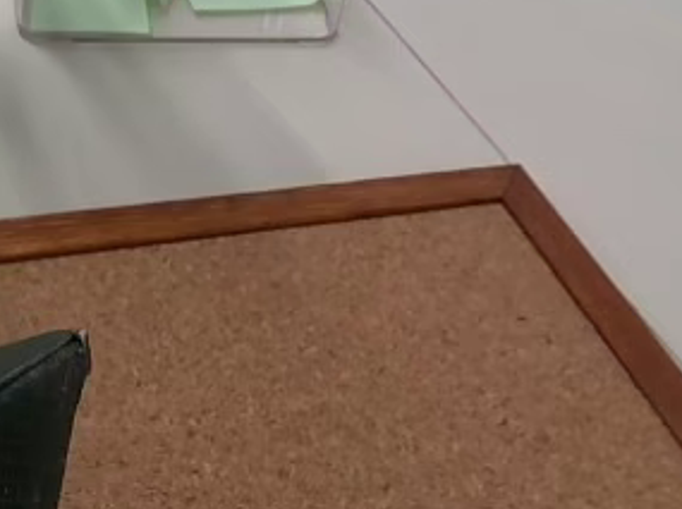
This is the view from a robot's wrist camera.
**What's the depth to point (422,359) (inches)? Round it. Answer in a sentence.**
Relative to the camera, point (422,359) sits at a depth of 11 inches.

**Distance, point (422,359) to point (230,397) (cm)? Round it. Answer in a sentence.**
Point (422,359) and point (230,397) are 6 centimetres apart.

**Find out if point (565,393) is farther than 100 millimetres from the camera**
yes

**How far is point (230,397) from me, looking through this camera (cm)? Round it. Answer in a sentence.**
From the viewpoint of this photo, point (230,397) is 26 centimetres away.

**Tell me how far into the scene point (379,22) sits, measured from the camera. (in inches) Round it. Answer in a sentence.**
From the lens, point (379,22) is about 18 inches away.

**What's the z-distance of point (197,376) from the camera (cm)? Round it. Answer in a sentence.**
From the viewpoint of this photo, point (197,376) is 26 centimetres away.

